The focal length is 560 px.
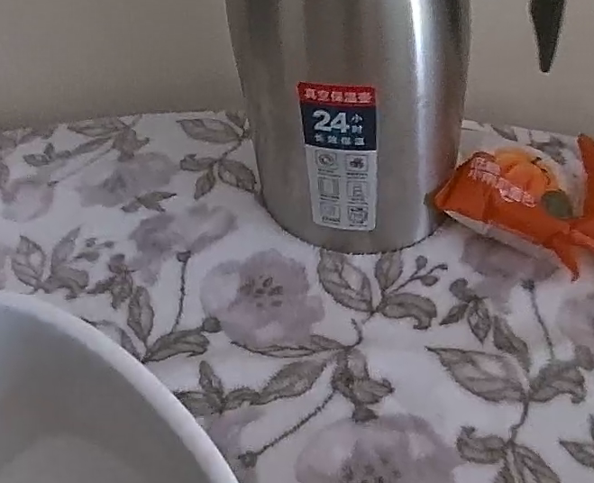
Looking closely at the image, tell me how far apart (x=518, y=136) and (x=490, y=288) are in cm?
15.6

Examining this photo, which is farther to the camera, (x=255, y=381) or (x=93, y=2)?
(x=93, y=2)

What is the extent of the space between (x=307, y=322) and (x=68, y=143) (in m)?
0.276

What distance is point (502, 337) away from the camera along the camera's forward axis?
0.943 ft

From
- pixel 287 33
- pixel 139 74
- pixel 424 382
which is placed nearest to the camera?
pixel 287 33

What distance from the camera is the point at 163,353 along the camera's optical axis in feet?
0.962

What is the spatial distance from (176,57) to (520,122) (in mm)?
285

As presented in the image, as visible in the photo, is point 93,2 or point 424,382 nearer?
point 424,382

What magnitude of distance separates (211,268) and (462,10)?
207mm

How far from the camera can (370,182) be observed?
0.956 ft

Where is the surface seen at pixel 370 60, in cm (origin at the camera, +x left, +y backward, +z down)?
(-3.5, -24.5, -8.4)

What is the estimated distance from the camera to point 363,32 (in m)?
0.238

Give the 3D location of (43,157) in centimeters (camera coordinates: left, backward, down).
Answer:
(20.9, -43.5, -8.1)

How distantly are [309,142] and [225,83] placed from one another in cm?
19.7

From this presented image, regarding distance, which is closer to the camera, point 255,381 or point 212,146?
point 255,381

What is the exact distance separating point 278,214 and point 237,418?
134 millimetres

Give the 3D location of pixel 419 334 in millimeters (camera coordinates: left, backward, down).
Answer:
(-67, -293, 48)

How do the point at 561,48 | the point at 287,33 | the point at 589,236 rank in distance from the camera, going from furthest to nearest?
the point at 561,48, the point at 589,236, the point at 287,33

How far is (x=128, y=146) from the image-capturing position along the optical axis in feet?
1.404

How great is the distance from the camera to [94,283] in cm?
33.3

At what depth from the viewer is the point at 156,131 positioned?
17.23 inches

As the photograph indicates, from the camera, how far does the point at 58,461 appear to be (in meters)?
0.136

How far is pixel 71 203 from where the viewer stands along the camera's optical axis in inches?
15.30
